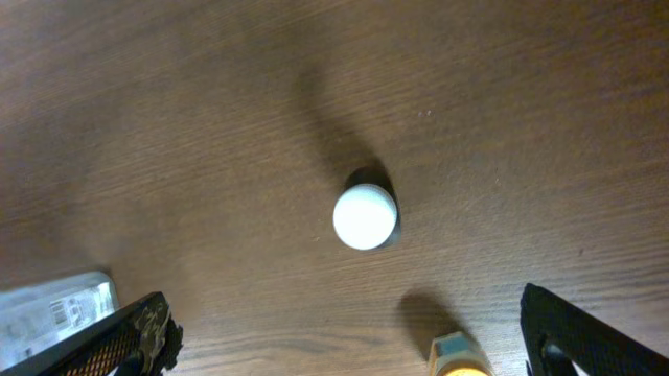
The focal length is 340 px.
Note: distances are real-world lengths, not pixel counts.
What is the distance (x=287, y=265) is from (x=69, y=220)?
0.23 meters

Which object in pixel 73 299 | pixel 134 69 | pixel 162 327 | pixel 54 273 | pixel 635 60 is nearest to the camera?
pixel 162 327

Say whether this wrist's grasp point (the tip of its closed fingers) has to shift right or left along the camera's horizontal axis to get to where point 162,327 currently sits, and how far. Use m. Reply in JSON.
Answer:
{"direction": "left", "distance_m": 0.043}

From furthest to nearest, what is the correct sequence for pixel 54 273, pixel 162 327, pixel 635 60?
1. pixel 54 273
2. pixel 635 60
3. pixel 162 327

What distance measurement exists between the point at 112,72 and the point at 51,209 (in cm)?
15.1

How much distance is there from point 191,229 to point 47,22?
9.97 inches

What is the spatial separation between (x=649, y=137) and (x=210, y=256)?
0.35 metres

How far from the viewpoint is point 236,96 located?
292mm

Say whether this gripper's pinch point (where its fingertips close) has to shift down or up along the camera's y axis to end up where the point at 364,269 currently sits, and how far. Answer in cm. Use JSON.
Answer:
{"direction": "down", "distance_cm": 3.2}

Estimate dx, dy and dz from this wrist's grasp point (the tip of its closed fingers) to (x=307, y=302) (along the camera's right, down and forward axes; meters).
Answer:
(-0.020, 0.062, 0.190)

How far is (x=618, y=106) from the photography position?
235mm

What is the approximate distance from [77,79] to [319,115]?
244mm

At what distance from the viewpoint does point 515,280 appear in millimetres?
252

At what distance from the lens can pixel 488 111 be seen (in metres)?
0.25

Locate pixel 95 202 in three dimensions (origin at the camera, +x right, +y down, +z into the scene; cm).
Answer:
(-22.8, 1.5, 32.5)

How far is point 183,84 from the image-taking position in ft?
0.99

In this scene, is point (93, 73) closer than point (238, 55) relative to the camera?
No

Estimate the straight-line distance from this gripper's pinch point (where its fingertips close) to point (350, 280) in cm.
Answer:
18.8

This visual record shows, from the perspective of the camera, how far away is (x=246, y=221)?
11.56 inches

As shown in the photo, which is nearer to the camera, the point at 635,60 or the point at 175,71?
the point at 635,60

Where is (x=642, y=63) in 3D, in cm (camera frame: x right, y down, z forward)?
(21.4, -8.5, 23.2)

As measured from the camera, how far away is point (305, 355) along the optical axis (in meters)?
0.29

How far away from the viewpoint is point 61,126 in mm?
331

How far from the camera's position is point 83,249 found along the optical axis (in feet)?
1.08

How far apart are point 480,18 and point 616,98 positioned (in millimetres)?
110

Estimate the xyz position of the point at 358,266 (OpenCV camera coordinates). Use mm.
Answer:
(22, 65, 275)

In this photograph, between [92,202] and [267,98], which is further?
[92,202]
